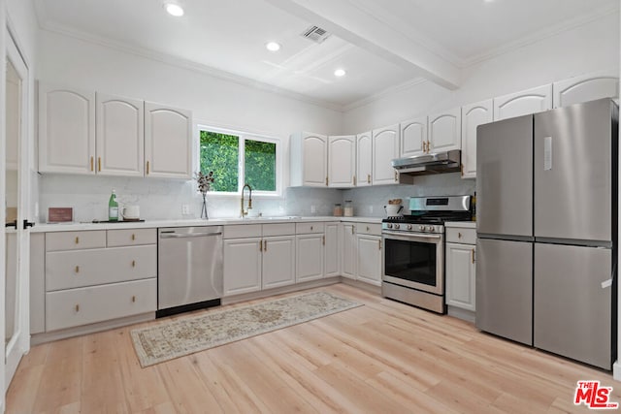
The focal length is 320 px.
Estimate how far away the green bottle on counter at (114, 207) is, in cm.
312.5
